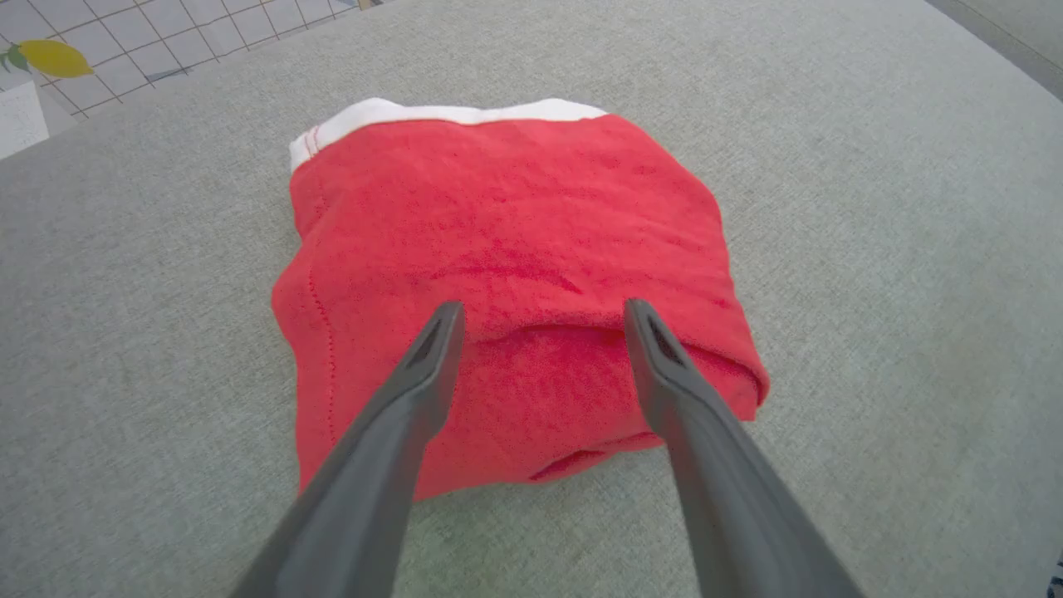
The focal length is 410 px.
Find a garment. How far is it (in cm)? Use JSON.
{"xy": [518, 210], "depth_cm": 12.3}
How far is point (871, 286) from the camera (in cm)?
18.6
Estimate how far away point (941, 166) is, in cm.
22.9
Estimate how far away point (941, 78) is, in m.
0.273
